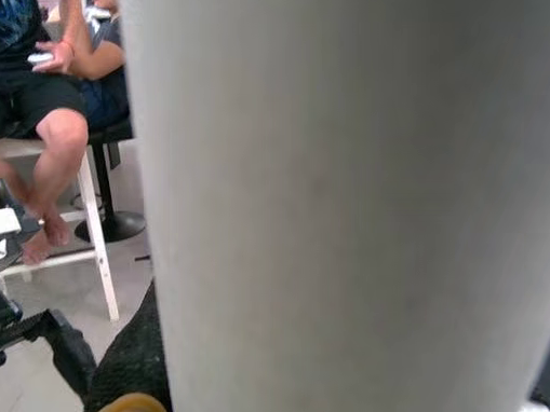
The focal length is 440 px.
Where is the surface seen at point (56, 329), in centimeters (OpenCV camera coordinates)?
(-13.5, 7.7, 26.3)

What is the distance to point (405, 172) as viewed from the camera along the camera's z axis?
46 millimetres

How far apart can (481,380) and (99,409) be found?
0.168 ft

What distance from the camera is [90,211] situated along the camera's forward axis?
1.116 m

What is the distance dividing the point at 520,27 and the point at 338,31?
17mm

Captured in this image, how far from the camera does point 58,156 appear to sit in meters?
1.008

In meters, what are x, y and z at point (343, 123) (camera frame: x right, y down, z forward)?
(0.007, -0.008, 0.044)

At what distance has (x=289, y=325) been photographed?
0.174 feet

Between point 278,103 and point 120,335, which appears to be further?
point 120,335

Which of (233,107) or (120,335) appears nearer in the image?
(233,107)

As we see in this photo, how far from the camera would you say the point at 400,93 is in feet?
0.142

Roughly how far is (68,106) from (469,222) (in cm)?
113.7

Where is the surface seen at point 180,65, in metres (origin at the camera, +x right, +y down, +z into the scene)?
(-0.010, -0.015, 0.047)

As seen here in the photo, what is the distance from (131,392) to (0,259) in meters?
0.189

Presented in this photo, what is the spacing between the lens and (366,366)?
0.178 feet

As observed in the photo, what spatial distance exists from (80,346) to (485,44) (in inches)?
11.28

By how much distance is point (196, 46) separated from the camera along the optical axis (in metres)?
0.045

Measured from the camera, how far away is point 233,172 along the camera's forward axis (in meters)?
0.049

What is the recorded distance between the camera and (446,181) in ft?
0.149

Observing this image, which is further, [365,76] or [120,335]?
[120,335]
